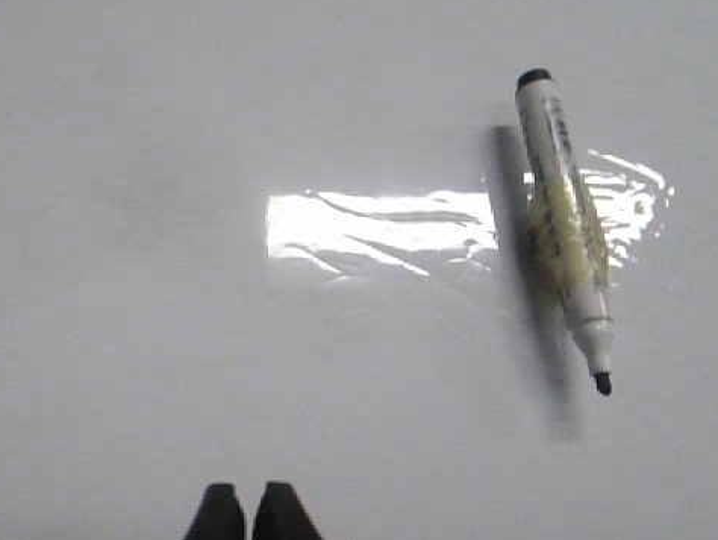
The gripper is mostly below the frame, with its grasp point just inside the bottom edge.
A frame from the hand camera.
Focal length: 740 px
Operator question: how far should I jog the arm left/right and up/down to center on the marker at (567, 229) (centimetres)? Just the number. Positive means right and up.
(11.6, 0.9)
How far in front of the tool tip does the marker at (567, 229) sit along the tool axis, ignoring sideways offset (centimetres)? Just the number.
16.5
